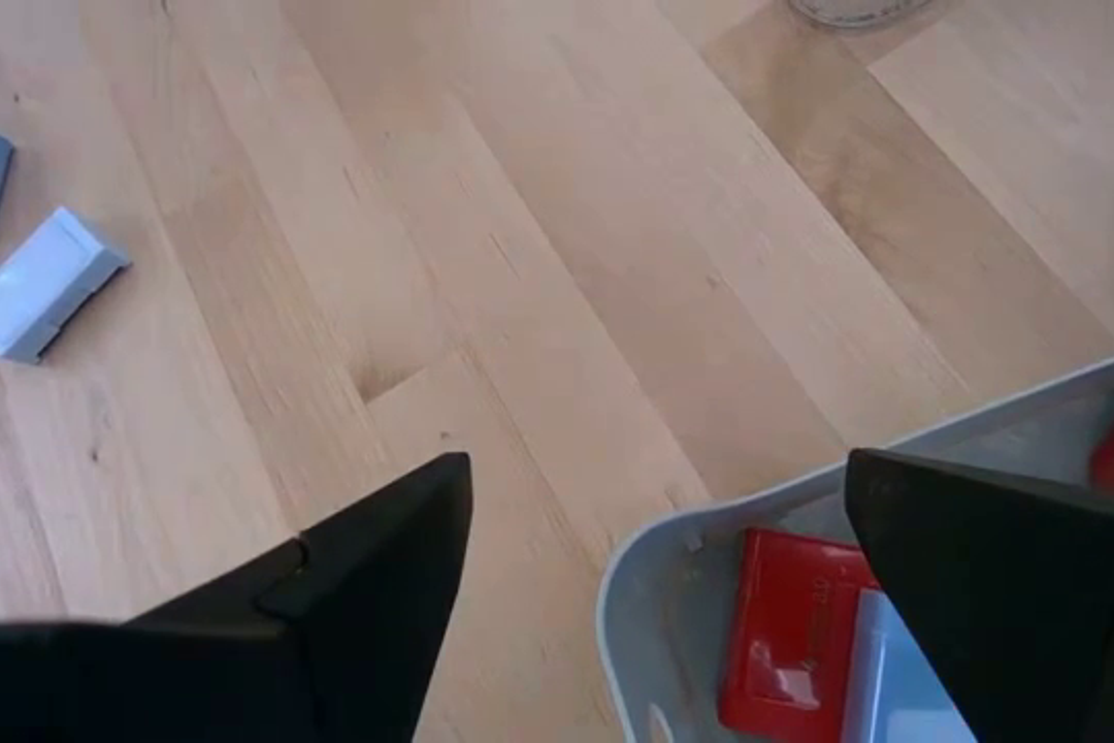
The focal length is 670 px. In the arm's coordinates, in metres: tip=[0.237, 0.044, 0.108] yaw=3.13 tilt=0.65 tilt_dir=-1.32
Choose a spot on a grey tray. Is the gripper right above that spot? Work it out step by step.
Grey tray: pixel (1034, 432)
Spot straight below the gripper: (688, 501)
Gap right in the image ~ 0.107 m
Gap up in the image ~ 0.026 m
Image right, in the arm's axes = (cos(yaw), sin(yaw)) = (cos(3.13), sin(3.13)) = (-1.000, 0.012)
Image up, in the arm's axes = (-sin(yaw), cos(yaw)) = (-0.012, -1.000)
Move = gap right * image right + gap up * image up = 0.107 * (-1.000, 0.012) + 0.026 * (-0.012, -1.000) = (-0.107, -0.025) m
Target = tip + move = (0.237, 0.044) + (-0.107, -0.025) = (0.130, 0.019) m
Length of the move = sqrt((-0.107)**2 + (-0.025)**2) = 0.110 m
Lined up (within 0.02 m)? 0.110 >= 0.02, so no
